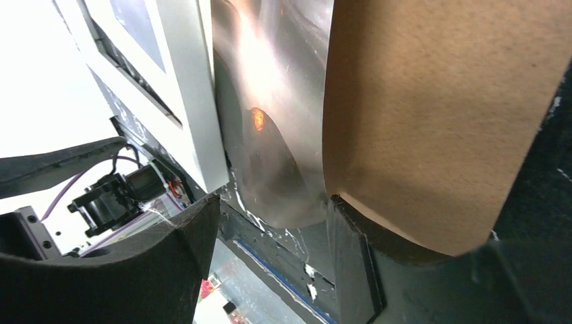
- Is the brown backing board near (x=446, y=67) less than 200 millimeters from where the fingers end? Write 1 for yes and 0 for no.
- 1
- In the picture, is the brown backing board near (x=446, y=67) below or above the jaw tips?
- above
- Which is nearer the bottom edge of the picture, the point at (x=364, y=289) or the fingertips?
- the point at (x=364, y=289)
